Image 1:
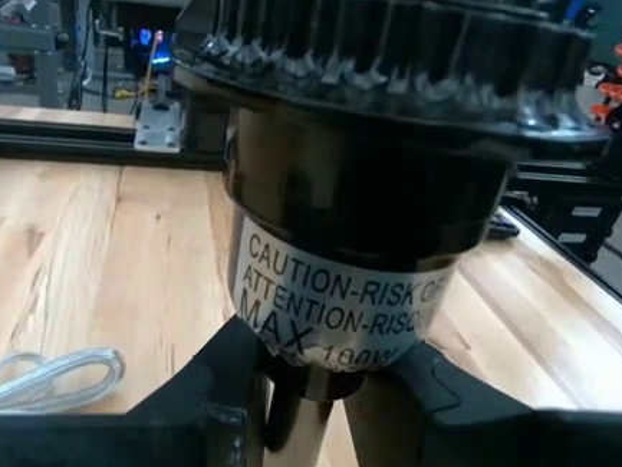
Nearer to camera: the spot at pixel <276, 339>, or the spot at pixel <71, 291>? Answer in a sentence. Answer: Weighing the spot at pixel <276, 339> against the spot at pixel <71, 291> for camera distance, the nearer is the spot at pixel <276, 339>.
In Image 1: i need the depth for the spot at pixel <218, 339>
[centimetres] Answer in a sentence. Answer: The camera is separated from the spot at pixel <218, 339> by 8.0 centimetres.
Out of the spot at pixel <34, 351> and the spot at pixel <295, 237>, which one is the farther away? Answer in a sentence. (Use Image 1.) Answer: Of the two, the spot at pixel <34, 351> and the spot at pixel <295, 237>, the farther is the spot at pixel <34, 351>.
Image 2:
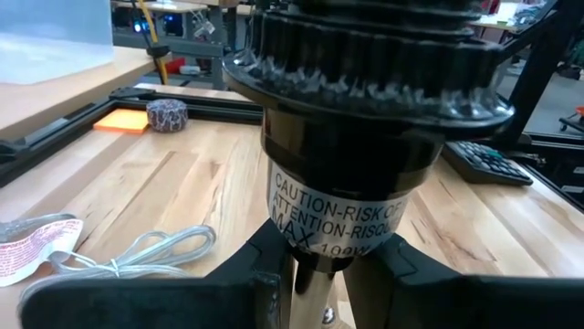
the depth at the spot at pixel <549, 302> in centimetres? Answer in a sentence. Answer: The estimated depth of the spot at pixel <549, 302> from the camera is 3.6 centimetres.
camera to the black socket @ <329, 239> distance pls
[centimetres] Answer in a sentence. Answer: The black socket @ <329, 239> has a depth from the camera of 6.7 centimetres.
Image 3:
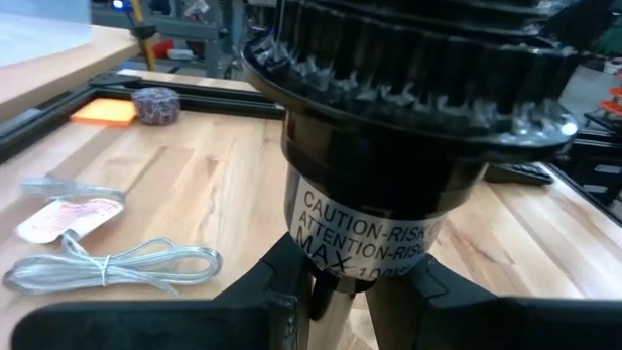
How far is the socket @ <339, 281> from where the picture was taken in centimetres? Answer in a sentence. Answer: In this image, the depth of the socket @ <339, 281> is roughly 7.4 centimetres.
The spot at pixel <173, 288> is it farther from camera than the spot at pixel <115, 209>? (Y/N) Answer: N
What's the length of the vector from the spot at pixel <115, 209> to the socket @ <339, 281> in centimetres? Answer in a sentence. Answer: Taking depth into account, the spot at pixel <115, 209> and the socket @ <339, 281> are 23.4 centimetres apart.
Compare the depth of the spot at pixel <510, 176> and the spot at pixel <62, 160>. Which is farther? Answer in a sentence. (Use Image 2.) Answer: Of the spot at pixel <510, 176> and the spot at pixel <62, 160>, the more distant from the viewpoint is the spot at pixel <510, 176>.
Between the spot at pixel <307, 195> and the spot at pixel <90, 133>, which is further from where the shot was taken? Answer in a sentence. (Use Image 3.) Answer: Between the spot at pixel <90, 133> and the spot at pixel <307, 195>, the one lying at greater depth is the spot at pixel <90, 133>.
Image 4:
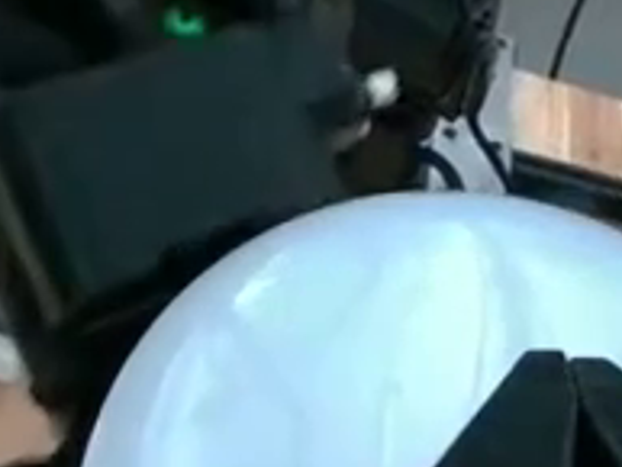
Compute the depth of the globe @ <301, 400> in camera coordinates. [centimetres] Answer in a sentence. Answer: From the lens, the globe @ <301, 400> is about 12.1 centimetres away.
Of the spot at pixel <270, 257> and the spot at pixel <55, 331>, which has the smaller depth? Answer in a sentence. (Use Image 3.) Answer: Between the spot at pixel <270, 257> and the spot at pixel <55, 331>, the one closer to the camera is the spot at pixel <55, 331>.
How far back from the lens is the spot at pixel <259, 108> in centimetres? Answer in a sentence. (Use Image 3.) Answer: The distance from the camera to the spot at pixel <259, 108> is 42.5 centimetres.
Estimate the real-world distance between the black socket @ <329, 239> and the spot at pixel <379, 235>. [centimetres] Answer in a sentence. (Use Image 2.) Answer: The straight-line distance between the black socket @ <329, 239> and the spot at pixel <379, 235> is 1.2 centimetres.
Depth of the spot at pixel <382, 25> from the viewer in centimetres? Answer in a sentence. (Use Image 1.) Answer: The camera is separated from the spot at pixel <382, 25> by 5.1 centimetres.
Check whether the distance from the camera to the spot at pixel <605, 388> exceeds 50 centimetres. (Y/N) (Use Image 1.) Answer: N
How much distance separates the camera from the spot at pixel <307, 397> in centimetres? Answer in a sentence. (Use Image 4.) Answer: The spot at pixel <307, 397> appears at a camera distance of 12.1 centimetres.
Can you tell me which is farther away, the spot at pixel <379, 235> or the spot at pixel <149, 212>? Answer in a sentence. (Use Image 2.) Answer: In terms of distance to the camera, between the spot at pixel <379, 235> and the spot at pixel <149, 212> the larger belongs to the spot at pixel <149, 212>.
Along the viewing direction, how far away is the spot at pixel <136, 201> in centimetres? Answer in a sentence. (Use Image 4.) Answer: The camera sees the spot at pixel <136, 201> at a depth of 18.6 centimetres.
